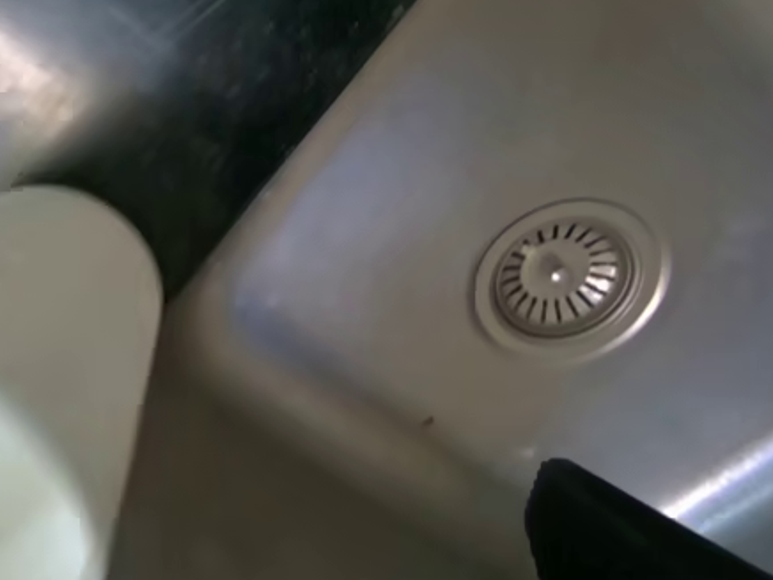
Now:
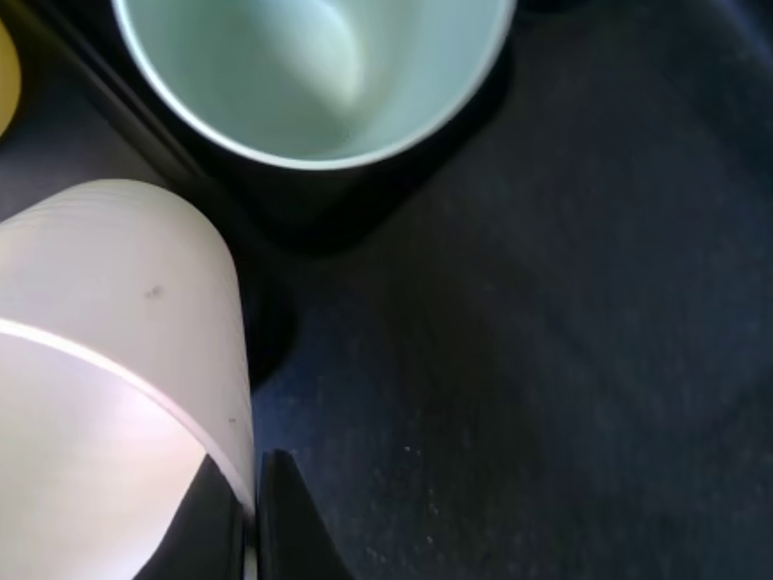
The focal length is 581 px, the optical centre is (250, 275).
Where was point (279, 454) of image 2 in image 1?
on the gripper
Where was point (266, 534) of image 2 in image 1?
on the gripper
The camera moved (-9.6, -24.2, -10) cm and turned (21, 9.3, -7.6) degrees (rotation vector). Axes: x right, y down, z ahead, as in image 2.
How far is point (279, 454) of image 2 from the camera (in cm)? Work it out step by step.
Same point in image 1: it moves with the camera, so can't triangulate
Depth by eye ≈ 8.8 cm
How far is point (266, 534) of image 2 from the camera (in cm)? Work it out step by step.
Same point in image 1: it moves with the camera, so can't triangulate
Depth by eye ≈ 6.8 cm
